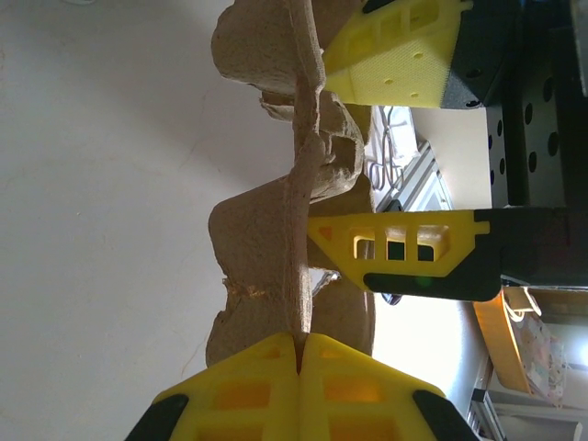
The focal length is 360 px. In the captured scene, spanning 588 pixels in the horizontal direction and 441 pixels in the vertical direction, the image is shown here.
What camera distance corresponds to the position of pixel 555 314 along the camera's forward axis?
89.1 cm

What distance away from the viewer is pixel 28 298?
0.251 m

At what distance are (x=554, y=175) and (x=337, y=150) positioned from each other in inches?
2.58

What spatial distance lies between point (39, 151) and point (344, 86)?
23.8 cm

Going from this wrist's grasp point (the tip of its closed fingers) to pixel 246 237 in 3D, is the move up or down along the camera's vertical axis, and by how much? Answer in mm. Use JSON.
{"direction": "up", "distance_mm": 30}

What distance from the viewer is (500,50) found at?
124 mm

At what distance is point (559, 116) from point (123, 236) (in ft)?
0.984

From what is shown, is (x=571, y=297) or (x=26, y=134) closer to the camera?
(x=26, y=134)

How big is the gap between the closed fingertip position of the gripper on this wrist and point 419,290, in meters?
0.041

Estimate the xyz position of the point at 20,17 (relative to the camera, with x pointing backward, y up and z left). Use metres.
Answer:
(-0.265, 0.150, 0.203)

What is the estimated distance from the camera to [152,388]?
305 mm

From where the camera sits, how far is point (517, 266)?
0.095 metres

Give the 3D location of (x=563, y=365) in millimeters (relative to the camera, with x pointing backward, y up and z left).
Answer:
(-929, -377, -699)

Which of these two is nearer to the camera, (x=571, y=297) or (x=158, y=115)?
(x=158, y=115)

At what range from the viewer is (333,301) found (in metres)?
0.154

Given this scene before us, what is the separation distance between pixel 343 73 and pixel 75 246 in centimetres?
24.2

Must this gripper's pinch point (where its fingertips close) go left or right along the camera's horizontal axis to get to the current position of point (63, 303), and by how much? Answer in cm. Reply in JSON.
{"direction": "left", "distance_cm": 17.3}

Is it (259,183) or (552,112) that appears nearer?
(552,112)

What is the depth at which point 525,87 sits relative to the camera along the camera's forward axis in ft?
0.395

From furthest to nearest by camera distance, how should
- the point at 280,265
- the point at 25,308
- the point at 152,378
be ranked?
the point at 152,378
the point at 25,308
the point at 280,265

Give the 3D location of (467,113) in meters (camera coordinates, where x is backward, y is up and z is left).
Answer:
(-0.687, 0.204, -0.330)

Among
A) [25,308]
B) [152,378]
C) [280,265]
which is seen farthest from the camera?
[152,378]

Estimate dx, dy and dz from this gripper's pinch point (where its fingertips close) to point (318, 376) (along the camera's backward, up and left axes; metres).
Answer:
(0.024, 0.005, -0.003)

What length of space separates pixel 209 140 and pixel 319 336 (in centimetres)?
32.0

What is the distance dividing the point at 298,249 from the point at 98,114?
0.926 feet

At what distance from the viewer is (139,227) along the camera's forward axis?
12.27 inches

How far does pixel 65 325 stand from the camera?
265 mm
